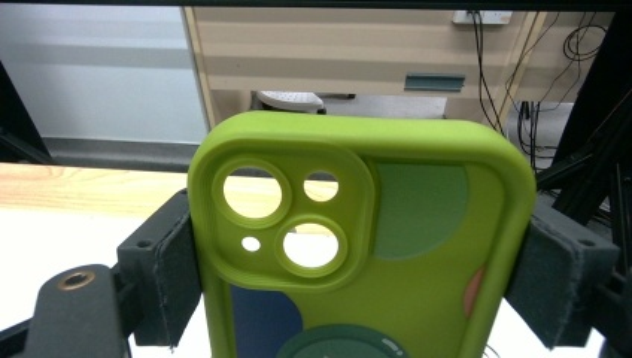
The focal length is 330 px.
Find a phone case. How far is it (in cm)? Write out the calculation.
Location: (419, 221)
Opposite edges: (196, 234), (522, 234)
Span in pixels = 522 - 196 = 326 px
Real span: about 7.1 cm
Depth = focal length * real span / span in pixels = 330 * 7.1 / 326 = 7.2 cm
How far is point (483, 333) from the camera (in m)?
0.075
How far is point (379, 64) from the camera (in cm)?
119.6
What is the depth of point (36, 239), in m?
0.255
